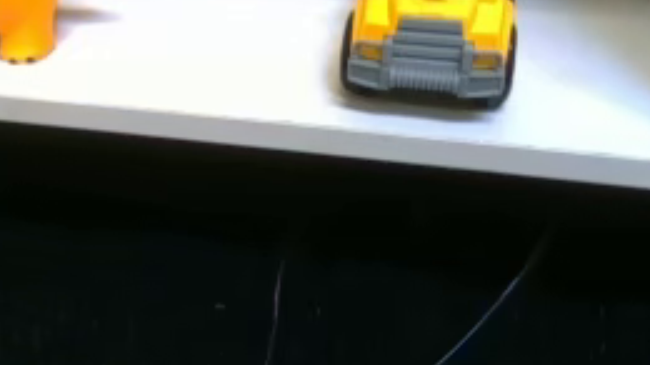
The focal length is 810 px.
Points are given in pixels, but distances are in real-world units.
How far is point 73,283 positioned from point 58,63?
9.9 centimetres

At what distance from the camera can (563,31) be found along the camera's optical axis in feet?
1.274

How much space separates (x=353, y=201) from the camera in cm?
42.3

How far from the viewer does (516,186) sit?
437mm

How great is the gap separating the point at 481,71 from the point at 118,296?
7.16 inches

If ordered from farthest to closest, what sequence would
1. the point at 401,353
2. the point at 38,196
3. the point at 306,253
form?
the point at 38,196 → the point at 306,253 → the point at 401,353

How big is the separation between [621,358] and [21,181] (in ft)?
1.003

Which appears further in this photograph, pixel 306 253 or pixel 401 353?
pixel 306 253

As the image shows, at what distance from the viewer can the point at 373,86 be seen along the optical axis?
0.983 ft

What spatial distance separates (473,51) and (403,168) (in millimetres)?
167

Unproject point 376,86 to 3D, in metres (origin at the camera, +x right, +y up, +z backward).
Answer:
(0.017, 0.035, -0.300)

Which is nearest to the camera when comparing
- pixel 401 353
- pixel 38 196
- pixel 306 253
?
pixel 401 353

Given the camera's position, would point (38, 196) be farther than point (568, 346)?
Yes

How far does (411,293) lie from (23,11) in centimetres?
20.7

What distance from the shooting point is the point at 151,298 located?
1.155 feet

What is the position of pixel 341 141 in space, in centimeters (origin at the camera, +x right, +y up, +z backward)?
(0.5, 1.5, -30.4)

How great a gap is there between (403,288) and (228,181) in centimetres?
12.0

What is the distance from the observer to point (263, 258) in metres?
0.381

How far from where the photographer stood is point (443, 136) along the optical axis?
0.300 metres

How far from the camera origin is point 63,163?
17.50 inches

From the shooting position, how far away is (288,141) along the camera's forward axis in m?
0.307

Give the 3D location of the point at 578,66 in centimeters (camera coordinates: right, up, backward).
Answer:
(10.5, 4.9, -35.5)
